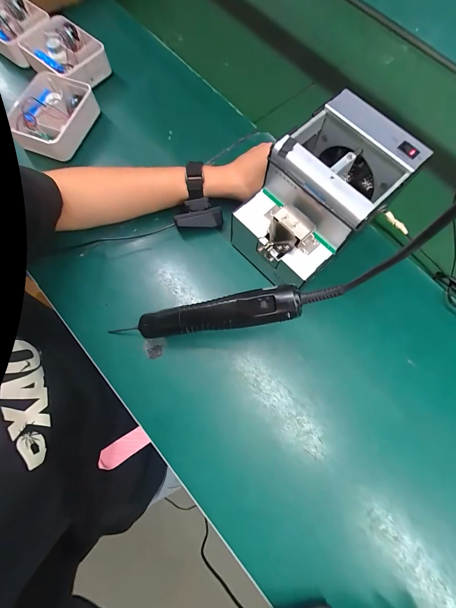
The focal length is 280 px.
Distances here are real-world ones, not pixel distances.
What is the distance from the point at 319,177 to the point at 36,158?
45.8 cm

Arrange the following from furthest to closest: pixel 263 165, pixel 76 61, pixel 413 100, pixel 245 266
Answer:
pixel 413 100, pixel 76 61, pixel 245 266, pixel 263 165

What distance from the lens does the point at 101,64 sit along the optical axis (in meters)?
0.47

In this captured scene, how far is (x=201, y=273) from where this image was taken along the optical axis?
17.14 inches

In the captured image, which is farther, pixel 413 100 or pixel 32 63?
pixel 413 100

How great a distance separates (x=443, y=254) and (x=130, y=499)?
66.2 cm

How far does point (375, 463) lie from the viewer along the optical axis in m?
0.38

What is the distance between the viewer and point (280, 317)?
0.953ft

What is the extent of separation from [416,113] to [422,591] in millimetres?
804

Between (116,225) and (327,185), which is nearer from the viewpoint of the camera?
(327,185)

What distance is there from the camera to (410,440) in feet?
1.25

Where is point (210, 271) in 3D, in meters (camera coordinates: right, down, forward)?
(-0.027, -0.050, 0.433)

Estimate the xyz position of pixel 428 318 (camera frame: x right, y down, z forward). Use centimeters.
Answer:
(28.1, 2.0, 38.6)

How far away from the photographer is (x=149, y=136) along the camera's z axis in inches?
21.44

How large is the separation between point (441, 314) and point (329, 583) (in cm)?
35.9

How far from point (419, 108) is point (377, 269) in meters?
0.60

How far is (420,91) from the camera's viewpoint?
549 millimetres

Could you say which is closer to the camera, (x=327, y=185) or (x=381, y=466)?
(x=327, y=185)

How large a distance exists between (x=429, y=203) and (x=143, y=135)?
52.7cm

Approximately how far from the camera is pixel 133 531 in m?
0.94

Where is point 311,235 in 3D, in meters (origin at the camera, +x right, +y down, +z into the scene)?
(0.098, -0.080, 0.321)

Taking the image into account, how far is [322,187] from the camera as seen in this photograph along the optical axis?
284mm

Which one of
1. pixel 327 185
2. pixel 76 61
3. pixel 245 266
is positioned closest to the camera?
pixel 327 185
